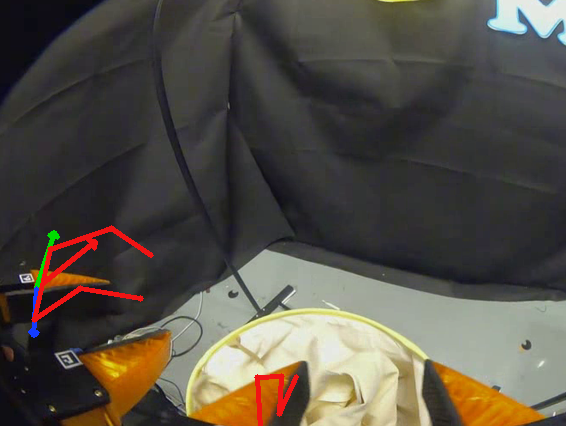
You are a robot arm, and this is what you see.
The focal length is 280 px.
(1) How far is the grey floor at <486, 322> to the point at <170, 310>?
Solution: 52.3 inches
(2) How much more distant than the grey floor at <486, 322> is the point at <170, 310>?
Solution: 20.1 inches
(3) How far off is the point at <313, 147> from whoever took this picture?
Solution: 33.3 inches
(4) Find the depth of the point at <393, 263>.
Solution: 37.9 inches
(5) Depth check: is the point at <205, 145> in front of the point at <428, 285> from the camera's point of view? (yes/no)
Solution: no
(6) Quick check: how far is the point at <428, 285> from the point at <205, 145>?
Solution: 39.9 inches
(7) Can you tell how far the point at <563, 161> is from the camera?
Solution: 16.5 inches
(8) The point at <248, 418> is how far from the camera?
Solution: 3.5 inches
